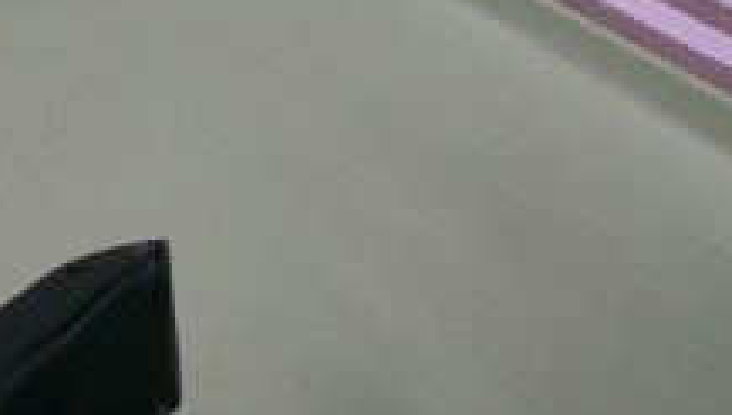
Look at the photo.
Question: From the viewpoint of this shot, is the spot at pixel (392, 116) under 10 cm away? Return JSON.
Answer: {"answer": false}

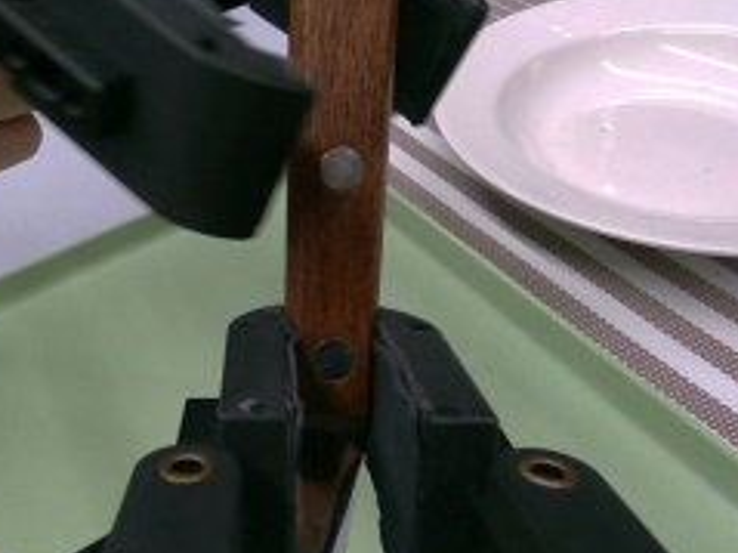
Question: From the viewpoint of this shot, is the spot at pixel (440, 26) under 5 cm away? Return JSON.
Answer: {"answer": false}

